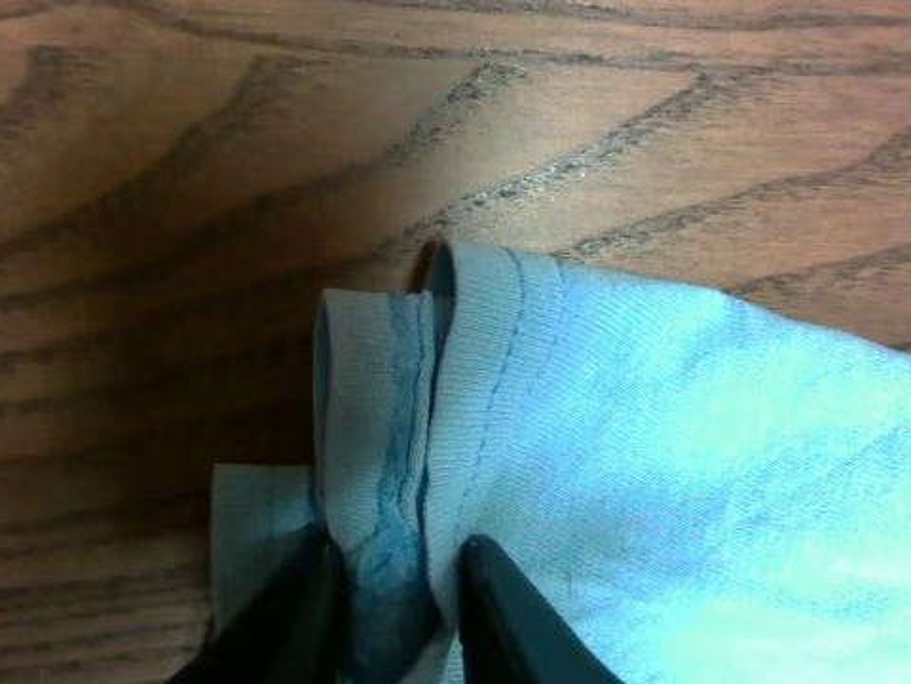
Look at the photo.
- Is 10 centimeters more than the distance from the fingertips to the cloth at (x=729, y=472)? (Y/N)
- Y
